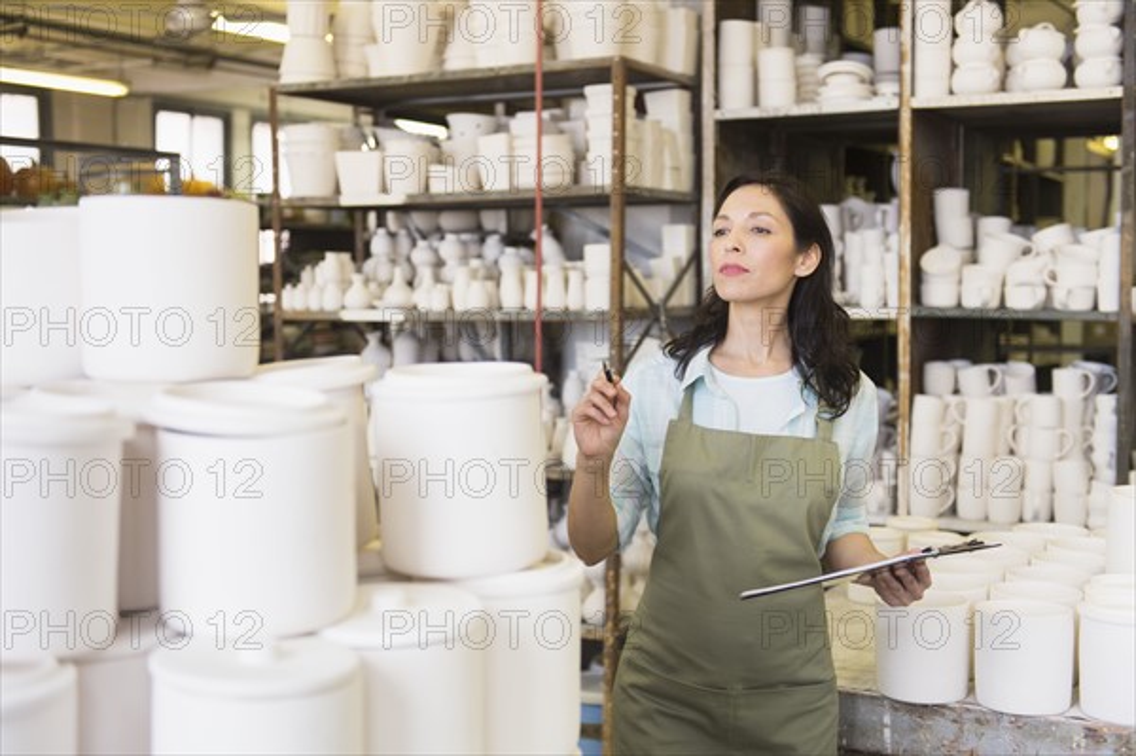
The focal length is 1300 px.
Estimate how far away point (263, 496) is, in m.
1.291
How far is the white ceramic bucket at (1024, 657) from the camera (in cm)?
209.4
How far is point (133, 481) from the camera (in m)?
1.397
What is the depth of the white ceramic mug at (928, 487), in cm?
383.2
